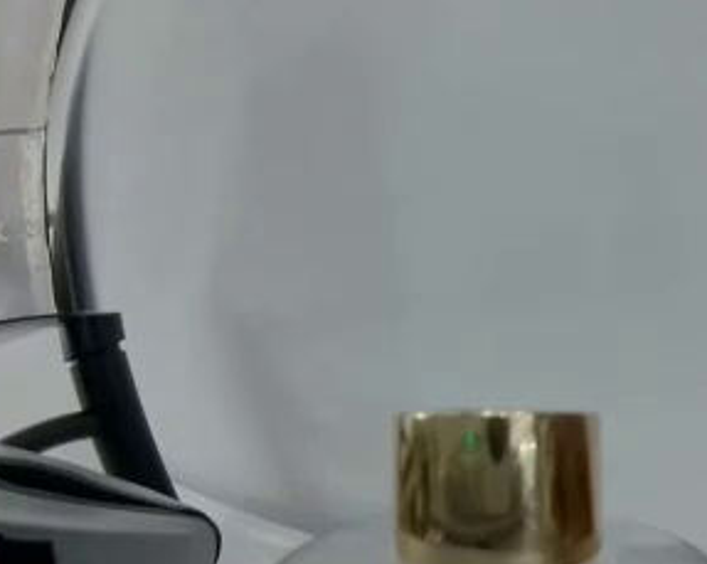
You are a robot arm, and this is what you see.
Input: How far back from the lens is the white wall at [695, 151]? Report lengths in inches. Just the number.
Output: 3.3
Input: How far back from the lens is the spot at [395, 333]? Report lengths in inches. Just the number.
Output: 6.6
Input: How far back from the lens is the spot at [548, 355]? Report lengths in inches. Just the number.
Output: 4.6
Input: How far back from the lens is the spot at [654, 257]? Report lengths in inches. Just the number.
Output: 3.6
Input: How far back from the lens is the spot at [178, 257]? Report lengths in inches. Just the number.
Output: 13.4
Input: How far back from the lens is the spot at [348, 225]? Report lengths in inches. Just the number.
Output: 7.4
